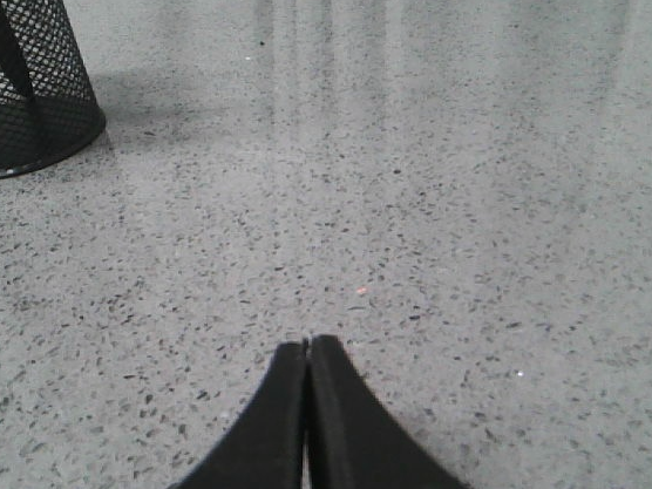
depth of the dark blade near x=1, y=33
[mm] Reply in plain English.
243 mm or so.
depth of the spot at x=137, y=267
[mm] Reply in plain English.
205 mm or so.
depth of the bucket near x=7, y=68
[mm] Reply in plain English.
254 mm or so.
depth of the spot at x=454, y=92
[mm] Reply in plain English.
293 mm or so.
